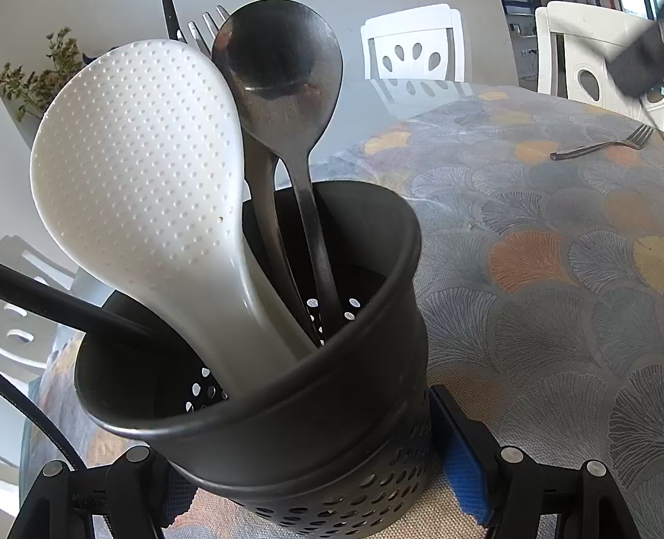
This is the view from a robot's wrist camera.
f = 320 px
Operator: Is the spot at pixel <349, 297> in front of the spot at pixel <449, 158>, as seen from the camera?
1: Yes
2: No
Robot: 1
Operator: Is the spot at pixel <539, 256> in front of the spot at pixel <378, 480>, as seen from the camera?
1: Yes
2: No
Robot: 2
Operator: Is the spot at pixel <472, 218> in front of the spot at pixel <467, 94>, as seen from the camera?
1: No
2: Yes
Robot: 2
Operator: Estimate the camera's range to the spot at pixel <386, 351>.
1: 1.0 inches
2: 0.3 inches
3: 1.9 inches
4: 0.5 inches
Robot: 3
Operator: Between the spot at pixel <472, 218> and the spot at pixel <539, 256>, how far is it?
1: 4.1 inches
2: 2.0 inches
Robot: 2
